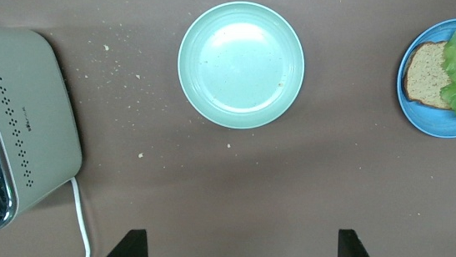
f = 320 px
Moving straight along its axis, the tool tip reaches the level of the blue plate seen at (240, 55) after 370 millimeters.
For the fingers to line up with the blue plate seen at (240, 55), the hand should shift 29 millimeters to the left.
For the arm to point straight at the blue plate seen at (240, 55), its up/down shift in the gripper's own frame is 124 millimeters up.
